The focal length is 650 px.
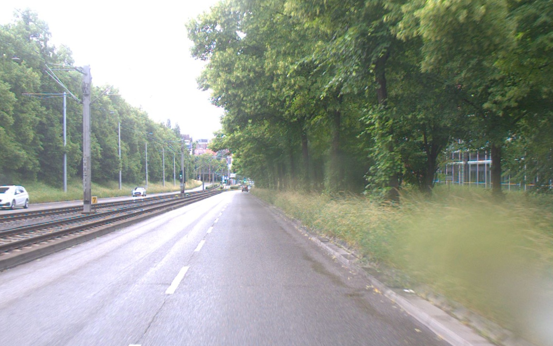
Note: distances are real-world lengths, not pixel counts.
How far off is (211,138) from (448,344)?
4746 cm

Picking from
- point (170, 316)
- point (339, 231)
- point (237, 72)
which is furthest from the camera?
point (237, 72)

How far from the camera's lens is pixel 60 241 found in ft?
49.6

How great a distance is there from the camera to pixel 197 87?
3422 centimetres

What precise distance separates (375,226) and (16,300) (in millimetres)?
6888

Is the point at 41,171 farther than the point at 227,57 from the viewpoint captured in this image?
Yes

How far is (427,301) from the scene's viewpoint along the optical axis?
322 inches

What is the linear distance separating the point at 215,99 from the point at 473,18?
14.2m

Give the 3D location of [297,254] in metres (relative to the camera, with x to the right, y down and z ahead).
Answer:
(0.49, 1.78, 14.92)

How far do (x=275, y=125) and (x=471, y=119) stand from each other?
46.6ft

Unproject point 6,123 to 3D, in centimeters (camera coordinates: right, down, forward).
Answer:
(-2156, -380, 5127)

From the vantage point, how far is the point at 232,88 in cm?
2425

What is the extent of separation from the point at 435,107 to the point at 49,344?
21.2m

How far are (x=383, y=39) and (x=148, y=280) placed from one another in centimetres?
766

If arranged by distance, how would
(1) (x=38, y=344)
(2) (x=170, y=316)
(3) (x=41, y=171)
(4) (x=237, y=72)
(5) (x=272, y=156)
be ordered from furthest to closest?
(3) (x=41, y=171)
(5) (x=272, y=156)
(4) (x=237, y=72)
(2) (x=170, y=316)
(1) (x=38, y=344)

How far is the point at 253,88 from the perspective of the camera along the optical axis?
954 inches

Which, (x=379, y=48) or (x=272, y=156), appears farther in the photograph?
(x=272, y=156)

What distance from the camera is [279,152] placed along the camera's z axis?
53.0 m

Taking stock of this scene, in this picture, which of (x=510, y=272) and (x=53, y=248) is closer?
(x=510, y=272)

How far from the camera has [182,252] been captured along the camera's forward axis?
14.5m

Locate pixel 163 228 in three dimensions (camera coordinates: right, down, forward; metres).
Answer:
(-3.94, 1.85, 22.45)

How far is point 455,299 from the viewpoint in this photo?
295 inches

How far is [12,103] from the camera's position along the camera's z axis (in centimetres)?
5370
